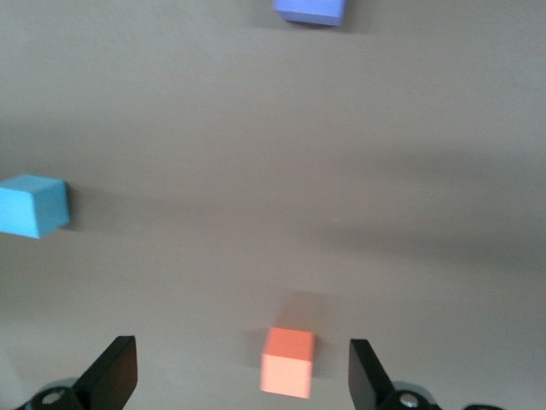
The z-distance from the camera to the spot at pixel column 318, row 76 is sixteen inches.
Judging by eye, the spot at pixel column 144, row 317 is twenty-two inches from the camera.
The spot at pixel column 451, row 105 lies at roughly fifteen inches from the camera.
Looking at the spot at pixel column 115, row 408 and the spot at pixel column 342, row 346, the one further back is the spot at pixel column 342, row 346.
The spot at pixel column 144, row 252 sits twenty inches from the camera.
